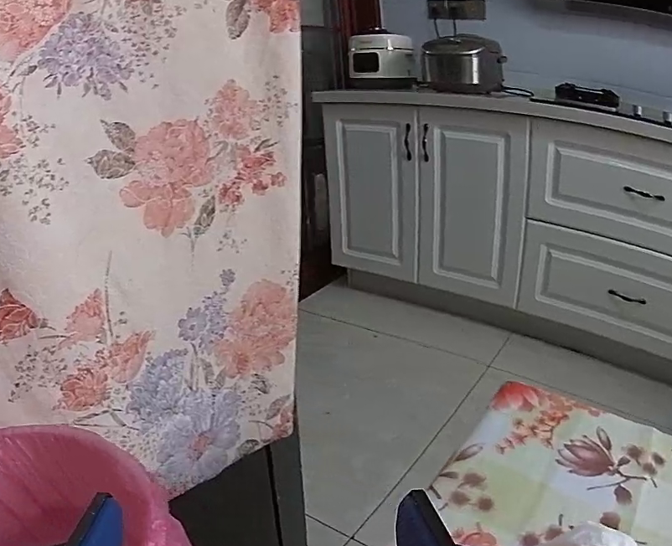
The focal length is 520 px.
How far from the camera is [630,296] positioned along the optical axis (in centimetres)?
141.3

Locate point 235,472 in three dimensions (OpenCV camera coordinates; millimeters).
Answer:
(-132, 263, 640)

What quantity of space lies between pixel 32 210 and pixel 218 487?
43.7cm

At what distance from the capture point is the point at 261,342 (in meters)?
0.607

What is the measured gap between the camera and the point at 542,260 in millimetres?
1562

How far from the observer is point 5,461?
11.24 inches

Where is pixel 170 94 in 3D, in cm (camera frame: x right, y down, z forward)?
(-14.5, -17.1, 44.3)

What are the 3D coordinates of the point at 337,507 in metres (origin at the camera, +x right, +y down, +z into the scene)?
(0.012, 0.511, 1.053)

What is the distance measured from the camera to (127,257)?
438 mm

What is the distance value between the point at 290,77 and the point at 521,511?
1.578 ft

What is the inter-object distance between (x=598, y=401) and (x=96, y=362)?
1.413 metres

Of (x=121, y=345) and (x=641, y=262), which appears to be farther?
(x=641, y=262)

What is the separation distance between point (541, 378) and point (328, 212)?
109.6 centimetres

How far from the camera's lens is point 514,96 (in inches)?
64.63

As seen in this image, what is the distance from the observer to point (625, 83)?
1621 mm

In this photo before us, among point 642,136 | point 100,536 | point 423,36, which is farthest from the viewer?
point 423,36

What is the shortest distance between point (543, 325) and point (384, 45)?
3.761 feet

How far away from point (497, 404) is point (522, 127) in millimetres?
1265

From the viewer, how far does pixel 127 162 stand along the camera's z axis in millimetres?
425

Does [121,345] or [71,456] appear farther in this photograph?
[121,345]

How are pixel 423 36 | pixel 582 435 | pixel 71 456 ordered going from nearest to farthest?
pixel 71 456 < pixel 582 435 < pixel 423 36

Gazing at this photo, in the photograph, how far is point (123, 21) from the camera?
1.285 feet

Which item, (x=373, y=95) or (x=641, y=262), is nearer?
(x=641, y=262)
